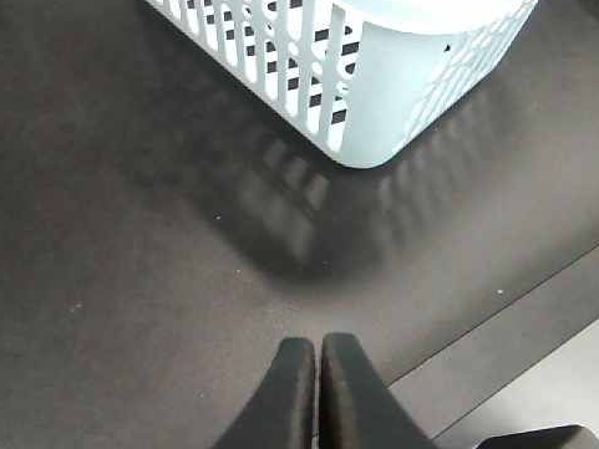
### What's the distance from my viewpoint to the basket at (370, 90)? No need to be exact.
11 inches.

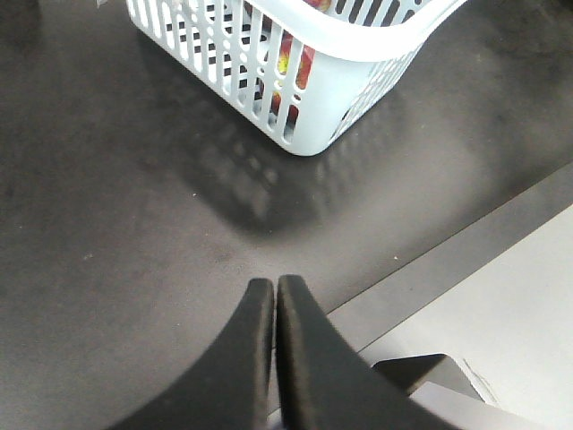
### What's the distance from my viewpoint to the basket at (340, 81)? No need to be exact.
11 inches.

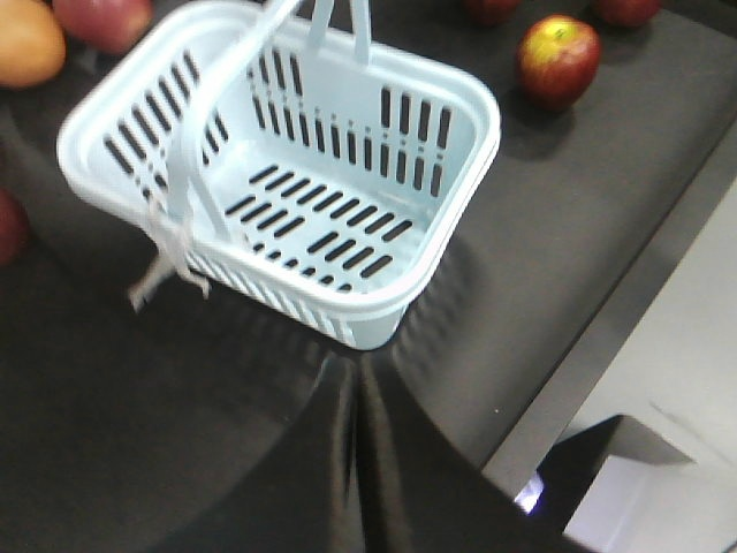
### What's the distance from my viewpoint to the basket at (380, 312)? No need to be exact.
13 inches.

